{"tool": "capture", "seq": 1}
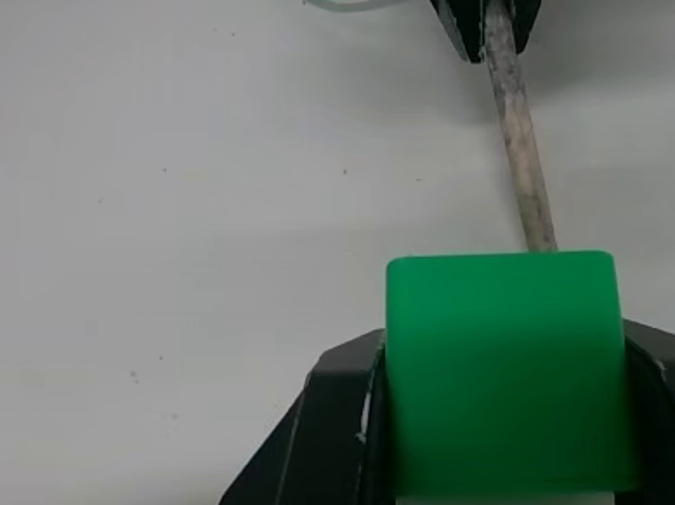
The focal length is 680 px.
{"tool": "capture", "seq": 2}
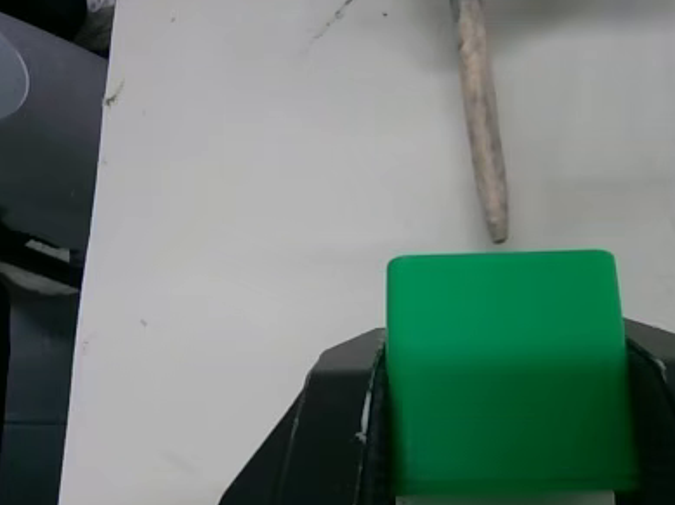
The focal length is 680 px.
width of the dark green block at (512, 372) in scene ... 1 inch
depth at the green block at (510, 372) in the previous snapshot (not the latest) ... 3 inches
